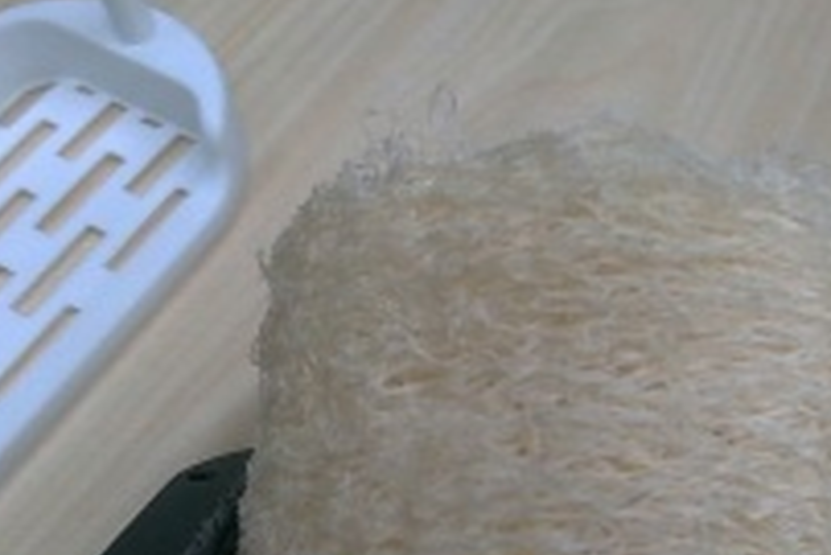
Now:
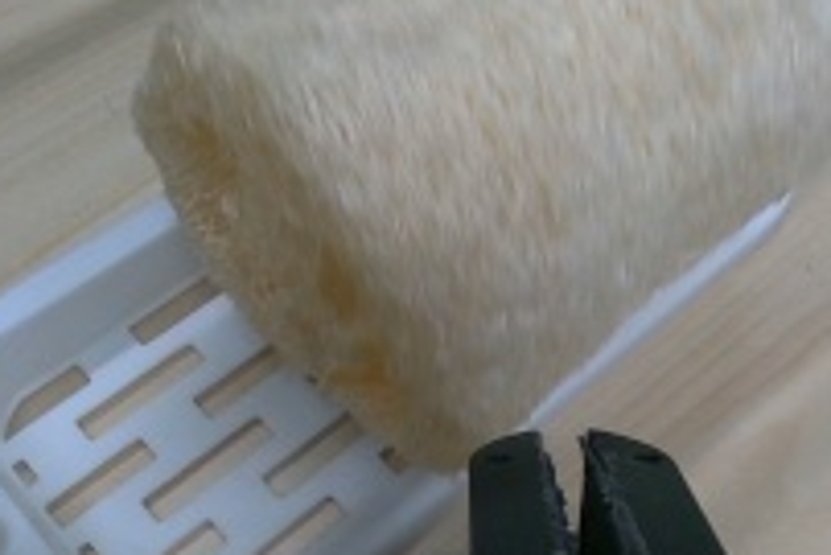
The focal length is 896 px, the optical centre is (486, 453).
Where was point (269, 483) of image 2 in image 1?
out of view
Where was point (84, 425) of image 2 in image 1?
out of view
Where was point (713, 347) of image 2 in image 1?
[176, 352]
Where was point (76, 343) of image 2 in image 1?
out of view
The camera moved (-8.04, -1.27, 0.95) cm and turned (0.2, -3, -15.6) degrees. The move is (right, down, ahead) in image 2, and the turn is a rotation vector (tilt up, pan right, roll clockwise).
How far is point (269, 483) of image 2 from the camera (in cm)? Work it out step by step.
Same point in image 1: out of view, so can't triangulate
Depth ≈ 13.9 cm
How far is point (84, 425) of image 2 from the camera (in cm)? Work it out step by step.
Same point in image 1: out of view, so can't triangulate
Depth ≈ 14.1 cm
